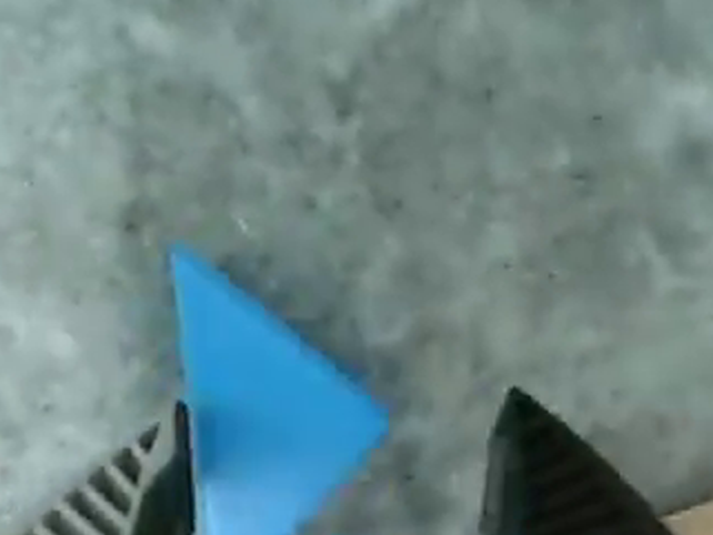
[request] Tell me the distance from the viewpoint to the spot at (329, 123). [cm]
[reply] About 12.3 cm from the camera.
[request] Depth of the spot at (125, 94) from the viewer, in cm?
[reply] Somewhere near 11.9 cm.
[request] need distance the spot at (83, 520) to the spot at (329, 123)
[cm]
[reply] My estimate is 5.5 cm.
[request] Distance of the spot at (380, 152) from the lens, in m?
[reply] The depth is 0.125 m.
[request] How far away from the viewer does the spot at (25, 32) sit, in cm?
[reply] Looks like 11.6 cm.
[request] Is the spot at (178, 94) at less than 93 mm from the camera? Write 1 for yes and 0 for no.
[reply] 0
